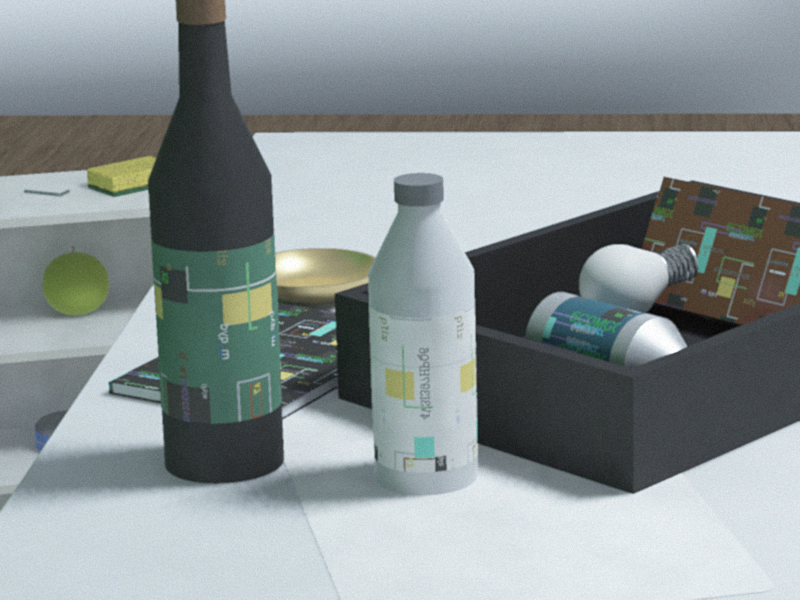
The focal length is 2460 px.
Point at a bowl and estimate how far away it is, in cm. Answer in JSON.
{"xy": [319, 273], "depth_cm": 192.2}
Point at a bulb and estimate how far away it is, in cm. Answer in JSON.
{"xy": [635, 274], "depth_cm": 166.5}
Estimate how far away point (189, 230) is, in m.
1.475
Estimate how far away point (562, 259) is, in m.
1.784
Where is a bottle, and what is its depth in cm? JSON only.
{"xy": [422, 348], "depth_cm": 146.6}
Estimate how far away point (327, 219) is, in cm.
209.6
